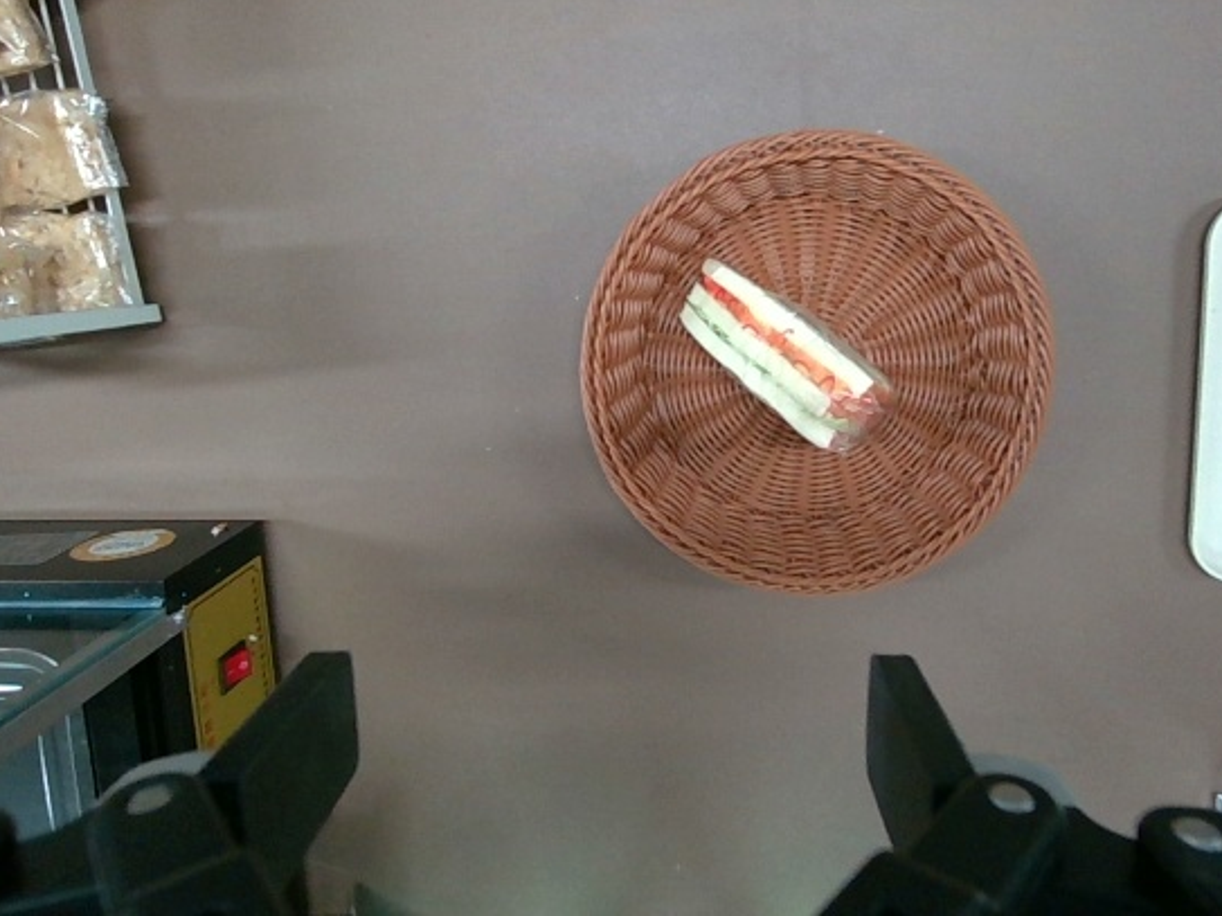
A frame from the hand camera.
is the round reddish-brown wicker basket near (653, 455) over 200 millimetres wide yes
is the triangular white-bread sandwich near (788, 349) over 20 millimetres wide yes
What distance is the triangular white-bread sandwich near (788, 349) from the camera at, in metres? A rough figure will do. 0.50 metres
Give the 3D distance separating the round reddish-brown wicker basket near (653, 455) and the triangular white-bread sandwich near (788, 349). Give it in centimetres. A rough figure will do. 14 centimetres
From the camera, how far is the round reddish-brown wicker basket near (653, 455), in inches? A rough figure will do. 23 inches
